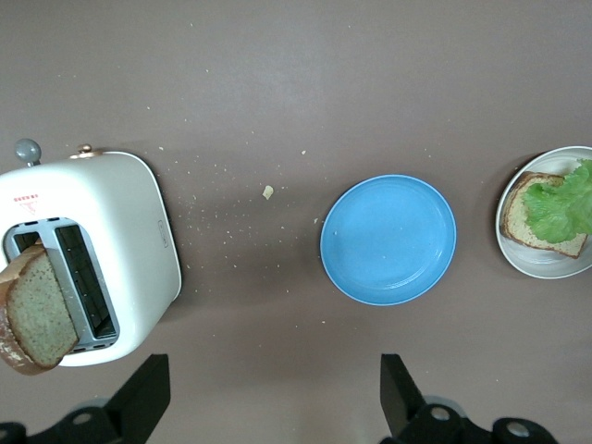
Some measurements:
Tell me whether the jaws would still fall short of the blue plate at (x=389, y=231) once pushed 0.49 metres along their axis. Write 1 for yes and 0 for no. 0
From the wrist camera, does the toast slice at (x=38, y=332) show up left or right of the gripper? Left
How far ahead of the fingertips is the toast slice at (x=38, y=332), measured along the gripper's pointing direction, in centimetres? 16.3 centimetres
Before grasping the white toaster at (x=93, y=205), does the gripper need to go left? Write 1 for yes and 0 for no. 1
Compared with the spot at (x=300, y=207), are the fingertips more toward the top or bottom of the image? Bottom
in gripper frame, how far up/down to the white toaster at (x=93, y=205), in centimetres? Up by 6.5 centimetres
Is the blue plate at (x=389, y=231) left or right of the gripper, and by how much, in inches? Right by 5.7 inches
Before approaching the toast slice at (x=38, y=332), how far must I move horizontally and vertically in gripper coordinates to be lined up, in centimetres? Left by 23.4 centimetres, then down by 5.2 centimetres
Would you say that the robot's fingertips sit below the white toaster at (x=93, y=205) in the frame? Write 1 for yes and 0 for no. 1
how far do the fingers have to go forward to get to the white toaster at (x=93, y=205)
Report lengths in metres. 0.192 metres
